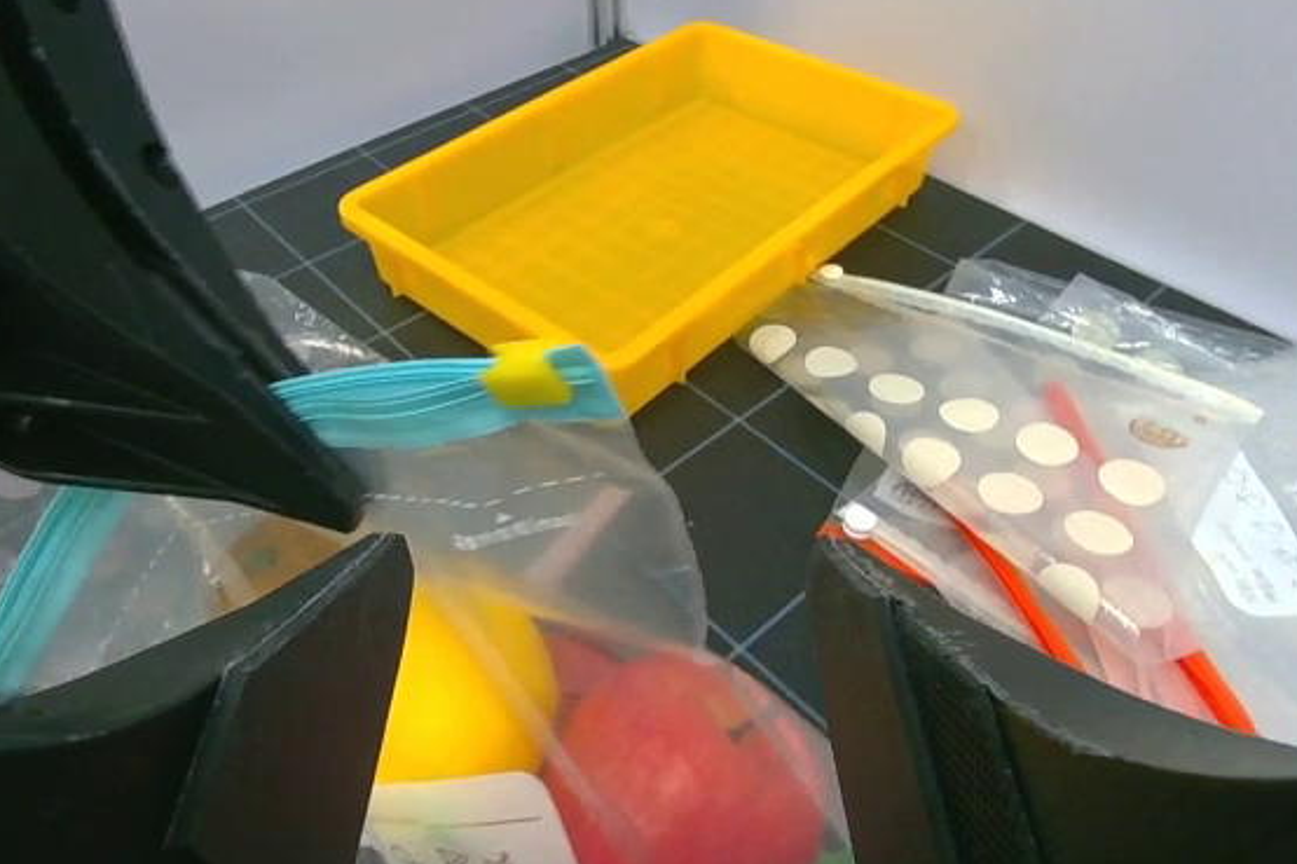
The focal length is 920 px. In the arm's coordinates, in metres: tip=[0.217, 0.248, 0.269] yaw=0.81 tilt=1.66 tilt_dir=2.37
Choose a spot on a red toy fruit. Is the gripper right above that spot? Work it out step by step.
Red toy fruit: at (682, 783)
Spot straight below the gripper: (623, 843)
Gap right in the image ≈ 0.016 m
Gap up in the image ≈ 0.014 m
Image right, in the arm's axes = (cos(yaw), sin(yaw)) = (cos(0.81), sin(0.81)) = (0.689, 0.724)
Image up, in the arm's axes = (-sin(yaw), cos(yaw)) = (-0.724, 0.689)
Move = gap right × image right + gap up × image up = 0.016 × (0.689, 0.724) + 0.014 × (-0.724, 0.689) = (0.001, 0.021) m
Goal = tip + move = (0.217, 0.248) + (0.001, 0.021) = (0.218, 0.269) m
Length of the move = √(0.001² + 0.021²) = 0.021 m
Lined up (within 0.02 m)? 0.021 ≥ 0.02, so no
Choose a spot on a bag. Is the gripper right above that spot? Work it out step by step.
Bag: at (595, 790)
Spot straight below the gripper: (623, 843)
Gap right in the image ≈ -0.007 m
Gap up in the image ≈ 0.010 m
Image right, in the arm's axes = (cos(yaw), sin(yaw)) = (cos(0.81), sin(0.81)) = (0.689, 0.724)
Image up, in the arm's axes = (-sin(yaw), cos(yaw)) = (-0.724, 0.689)
Move = gap right × image right + gap up × image up = -0.007 × (0.689, 0.724) + 0.010 × (-0.724, 0.689) = (-0.012, 0.002) m
Goal = tip + move = (0.217, 0.248) + (-0.012, 0.002) = (0.205, 0.250) m
Length of the move = √((-0.012)² + 0.002²) = 0.012 m
Lined up (within 0.02 m)? 0.012 < 0.02, so yes
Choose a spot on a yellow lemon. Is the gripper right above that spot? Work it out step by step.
Yellow lemon: at (474, 701)
Spot straight below the gripper: (623, 843)
Gap right in the image ≈ -0.037 m
Gap up in the image ≈ 0.027 m
Image right, in the arm's axes = (cos(yaw), sin(yaw)) = (cos(0.81), sin(0.81)) = (0.689, 0.724)
Image up, in the arm's axes = (-sin(yaw), cos(yaw)) = (-0.724, 0.689)
Move = gap right × image right + gap up × image up = -0.037 × (0.689, 0.724) + 0.027 × (-0.724, 0.689) = (-0.045, -0.008) m
Goal = tip + move = (0.217, 0.248) + (-0.045, -0.008) = (0.172, 0.240) m
Length of the move = √((-0.045)² + (-0.008)²) = 0.046 m
Lined up (within 0.02 m)? 0.046 ≥ 0.02, so no
